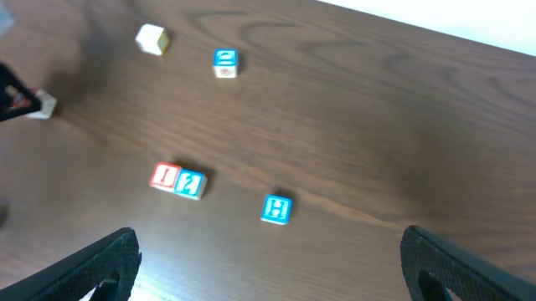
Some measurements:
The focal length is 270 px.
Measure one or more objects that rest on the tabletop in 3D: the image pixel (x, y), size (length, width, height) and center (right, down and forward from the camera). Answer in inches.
white wooden cube: [225, 62]; [1.3, 1.3, 1.2]; [-2.4, -5.0, 15.9] in
white wooden cube: [151, 38]; [1.5, 1.2, 1.3]; [-6.9, -6.6, 16.2] in

